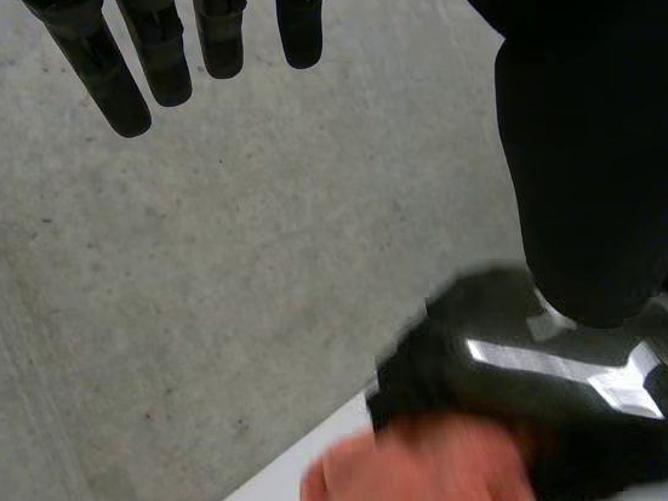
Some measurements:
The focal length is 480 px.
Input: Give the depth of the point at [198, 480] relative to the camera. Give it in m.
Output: 0.619 m, roughly.
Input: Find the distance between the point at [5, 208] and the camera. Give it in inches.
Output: Looks like 20.9 in.
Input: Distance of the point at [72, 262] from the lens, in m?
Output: Somewhere near 0.566 m.
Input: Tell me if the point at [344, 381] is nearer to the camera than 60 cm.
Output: no
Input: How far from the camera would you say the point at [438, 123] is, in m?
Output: Maybe 1.124 m.
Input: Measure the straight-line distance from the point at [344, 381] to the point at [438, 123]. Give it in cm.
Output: roughly 65.0 cm
